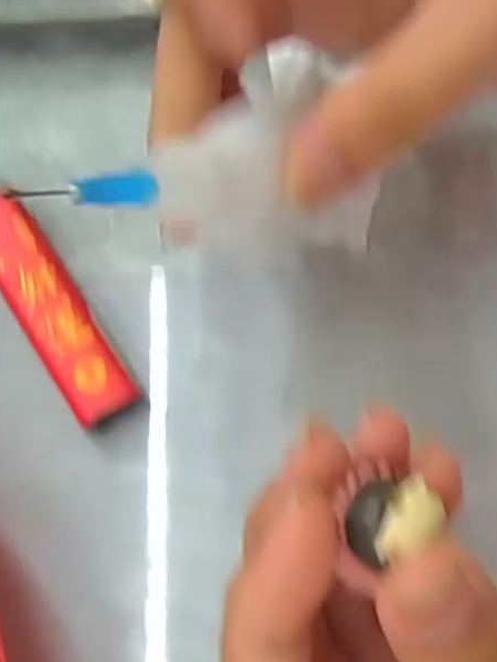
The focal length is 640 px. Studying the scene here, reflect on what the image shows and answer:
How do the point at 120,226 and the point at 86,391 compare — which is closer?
the point at 86,391

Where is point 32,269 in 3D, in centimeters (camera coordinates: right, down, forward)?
(-5.9, -1.7, 17.9)

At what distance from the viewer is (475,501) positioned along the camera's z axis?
15.8cm

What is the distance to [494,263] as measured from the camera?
186 millimetres

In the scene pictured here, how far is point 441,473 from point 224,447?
0.073 meters

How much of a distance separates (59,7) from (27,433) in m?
0.139

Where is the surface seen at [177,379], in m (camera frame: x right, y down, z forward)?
(-0.020, 0.013, 0.177)

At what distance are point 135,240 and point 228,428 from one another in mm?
66

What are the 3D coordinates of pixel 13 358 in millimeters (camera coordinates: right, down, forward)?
(-65, 8, 179)

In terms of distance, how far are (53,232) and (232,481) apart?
0.305 ft

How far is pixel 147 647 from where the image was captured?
14.8cm

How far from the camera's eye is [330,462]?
0.344 ft

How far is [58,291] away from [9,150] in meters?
0.063

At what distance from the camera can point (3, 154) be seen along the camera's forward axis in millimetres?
209

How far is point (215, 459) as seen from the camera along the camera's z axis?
6.63 inches

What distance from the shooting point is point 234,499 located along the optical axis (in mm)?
163

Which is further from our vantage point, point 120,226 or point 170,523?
point 120,226

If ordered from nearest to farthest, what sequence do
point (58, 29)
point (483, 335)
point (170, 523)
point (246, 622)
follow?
point (246, 622) → point (170, 523) → point (483, 335) → point (58, 29)

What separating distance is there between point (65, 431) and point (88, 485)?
0.016 meters

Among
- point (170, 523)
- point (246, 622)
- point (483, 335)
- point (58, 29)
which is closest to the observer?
point (246, 622)

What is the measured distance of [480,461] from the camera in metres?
0.163

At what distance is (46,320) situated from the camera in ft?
0.569

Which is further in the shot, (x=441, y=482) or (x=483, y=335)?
(x=483, y=335)
